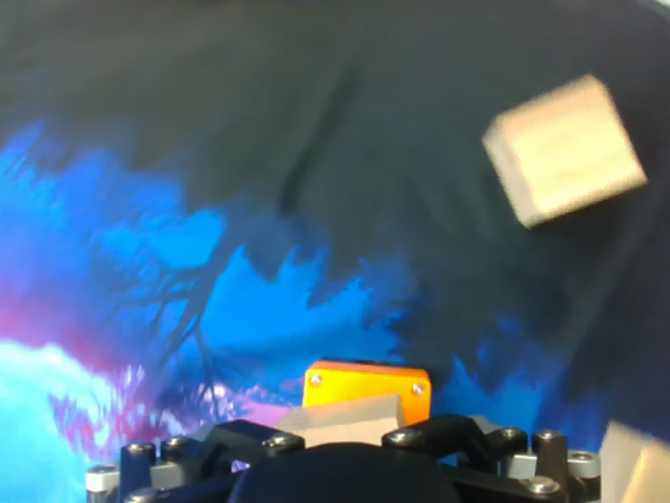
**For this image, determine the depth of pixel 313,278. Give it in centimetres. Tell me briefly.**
The distance from the camera to pixel 313,278 is 42.8 cm.

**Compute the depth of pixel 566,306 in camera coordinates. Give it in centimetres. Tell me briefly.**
The depth of pixel 566,306 is 41.0 cm.

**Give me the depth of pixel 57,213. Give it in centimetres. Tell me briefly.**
The depth at pixel 57,213 is 44.8 cm.

